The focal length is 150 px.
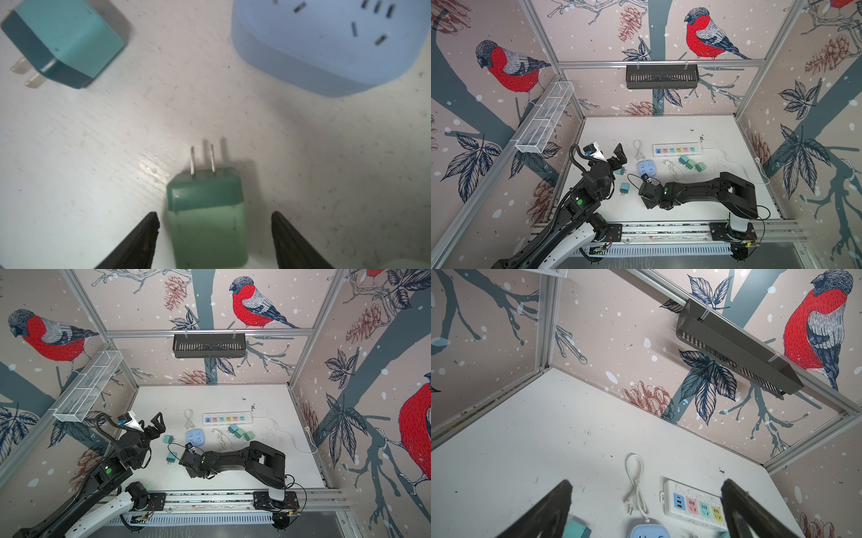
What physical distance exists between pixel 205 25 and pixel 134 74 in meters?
0.059

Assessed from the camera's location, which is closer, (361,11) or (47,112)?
(361,11)

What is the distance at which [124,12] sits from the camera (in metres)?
0.106

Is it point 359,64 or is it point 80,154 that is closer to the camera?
point 359,64

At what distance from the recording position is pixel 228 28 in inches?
4.13

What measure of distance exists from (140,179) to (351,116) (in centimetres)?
14.9

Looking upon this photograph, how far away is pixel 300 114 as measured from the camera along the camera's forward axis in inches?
4.09

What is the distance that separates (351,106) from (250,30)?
0.085 meters

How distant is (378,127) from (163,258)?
0.168 m

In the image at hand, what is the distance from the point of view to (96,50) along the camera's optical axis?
0.092m

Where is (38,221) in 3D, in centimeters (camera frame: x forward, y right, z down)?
(10.5, -12.2, 5.6)

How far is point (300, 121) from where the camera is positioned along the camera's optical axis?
10.4 centimetres

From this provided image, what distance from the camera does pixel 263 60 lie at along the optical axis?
0.092m

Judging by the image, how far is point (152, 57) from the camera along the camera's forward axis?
0.344 ft

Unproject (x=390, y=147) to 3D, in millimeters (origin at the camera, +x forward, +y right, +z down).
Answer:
(103, 117, 8)

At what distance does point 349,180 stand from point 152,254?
0.132 meters

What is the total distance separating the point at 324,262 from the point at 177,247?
0.067 metres

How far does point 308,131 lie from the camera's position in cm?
10.4

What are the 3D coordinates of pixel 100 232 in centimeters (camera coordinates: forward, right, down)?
(10.5, -7.9, 6.3)

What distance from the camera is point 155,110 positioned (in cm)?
10.5

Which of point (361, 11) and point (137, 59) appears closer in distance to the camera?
point (361, 11)
